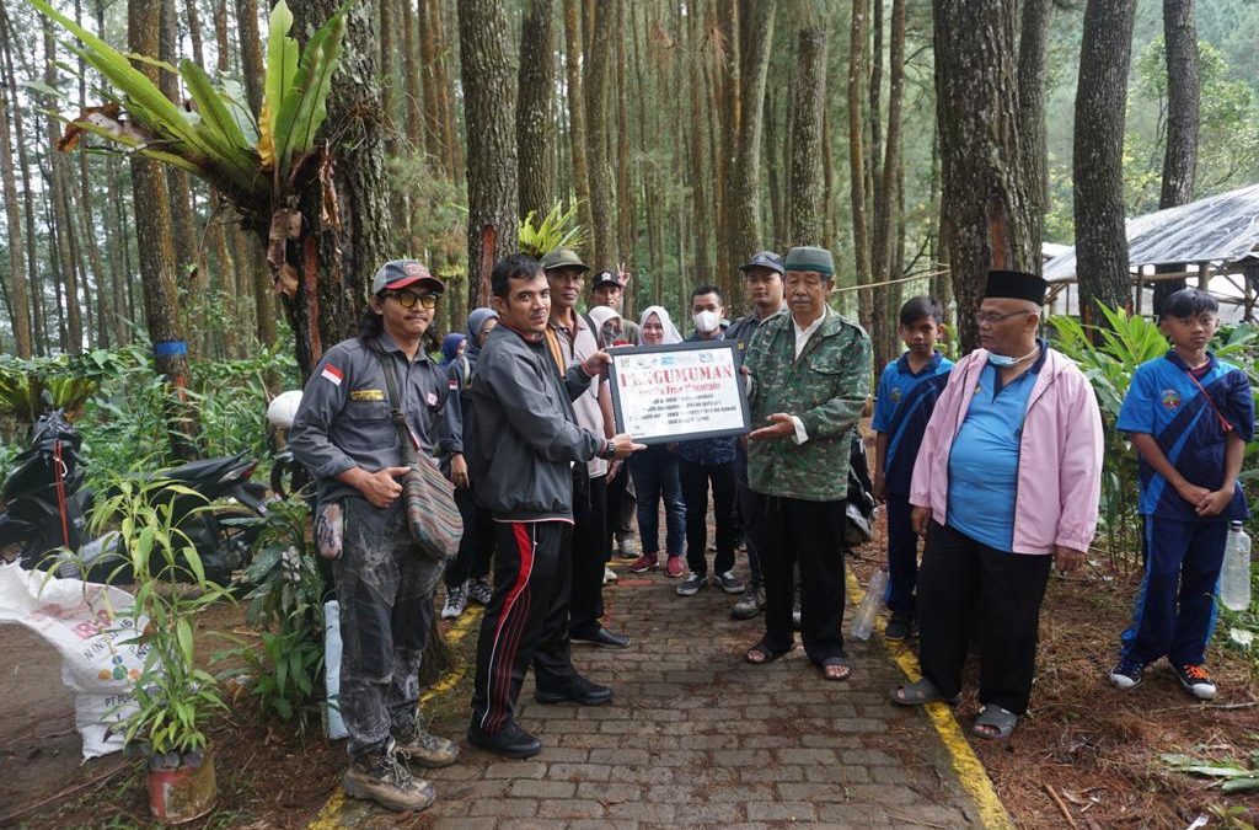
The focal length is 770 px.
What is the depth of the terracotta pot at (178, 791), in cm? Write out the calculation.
Edges: (175, 752), (175, 825)
True size ≈ 28.3 cm
Size in pixels = 825 - 752 = 73 px
Depth = focal length * true size / size in pixels = 770 * 28.3 / 73 = 298.5 cm
